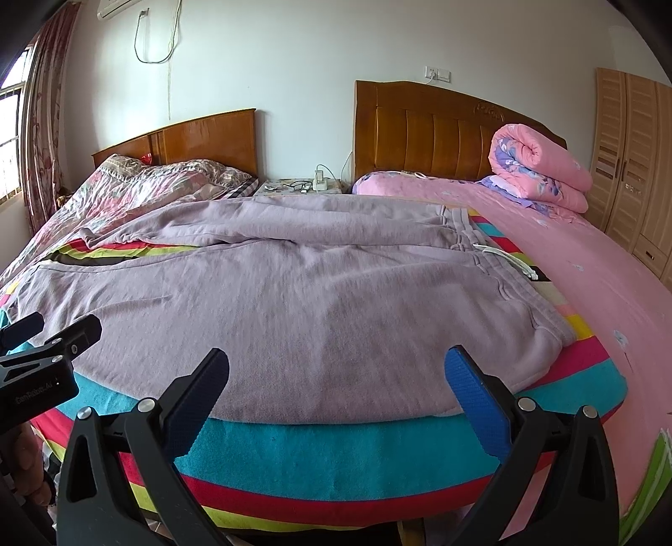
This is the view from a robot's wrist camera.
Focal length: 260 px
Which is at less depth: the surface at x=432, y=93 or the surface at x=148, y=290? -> The nearer one is the surface at x=148, y=290.
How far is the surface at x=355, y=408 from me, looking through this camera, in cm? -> Roughly 16.8 centimeters from the viewpoint.
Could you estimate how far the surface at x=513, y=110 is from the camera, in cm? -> Looks like 127.4 centimeters.
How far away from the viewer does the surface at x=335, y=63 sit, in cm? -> I'd estimate 116.9 centimeters.
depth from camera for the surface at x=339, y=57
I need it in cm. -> Around 114.6 centimeters.
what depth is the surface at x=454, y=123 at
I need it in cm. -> The surface at x=454, y=123 sits about 126.7 centimeters away.
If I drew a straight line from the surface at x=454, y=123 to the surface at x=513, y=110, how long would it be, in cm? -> Straight line: 64.2 centimeters.
